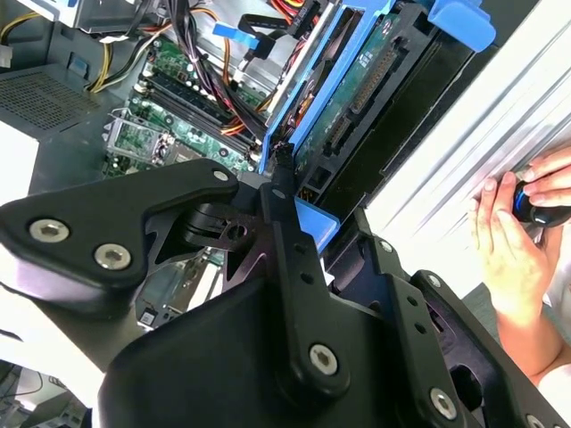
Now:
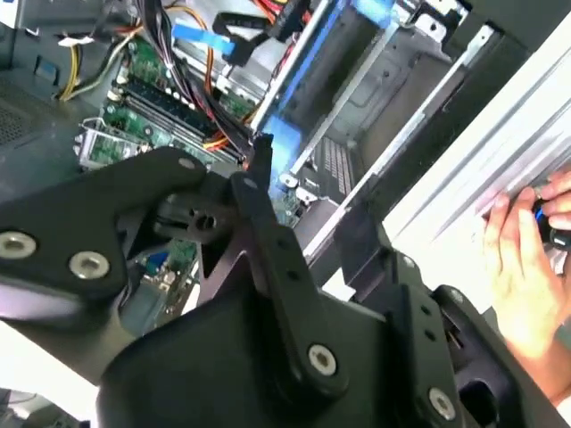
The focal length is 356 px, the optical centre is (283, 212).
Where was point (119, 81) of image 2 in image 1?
[145, 75]
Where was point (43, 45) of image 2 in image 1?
[75, 43]
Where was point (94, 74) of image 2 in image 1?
[121, 68]
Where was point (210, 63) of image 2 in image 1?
[227, 59]
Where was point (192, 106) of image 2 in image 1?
[211, 97]
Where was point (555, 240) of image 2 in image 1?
[536, 219]
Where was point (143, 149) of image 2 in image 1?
[164, 137]
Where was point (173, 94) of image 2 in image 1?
[193, 86]
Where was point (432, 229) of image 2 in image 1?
[425, 211]
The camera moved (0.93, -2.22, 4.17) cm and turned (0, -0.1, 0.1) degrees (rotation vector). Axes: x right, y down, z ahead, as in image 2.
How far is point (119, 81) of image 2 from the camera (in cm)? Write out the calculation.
Same point in image 1: (145, 75)
Lens distortion: small
Without the rotation = (145, 75) rotated by (0, 0.1, -0.1) degrees = (145, 75)
Disparity in x = 145 - 119 = 26 px
Pixels from centre = 145 - 283 = -138 px
Depth = (focal length * move right - pixels from centre * move ahead) / disparity = (356 * 0.93 - (-138) * 4.17) / 26 = (331.08 - (-575.46)) / 26 = 906.54 / 26 = 34.9 cm
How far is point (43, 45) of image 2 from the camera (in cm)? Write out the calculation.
Same point in image 1: (75, 43)
Lens distortion: small
Without the rotation = (75, 43) rotated by (0, 0.1, -0.1) degrees = (76, 44)
Disparity in x = 76 - 43 = 33 px
Pixels from centre = 76 - 283 = -207 px
Depth = (focal length * move right - pixels from centre * move ahead) / disparity = (356 * 0.93 - (-207) * 4.17) / 33 = (331.08 - (-863.19)) / 33 = 1194.27 / 33 = 36.2 cm
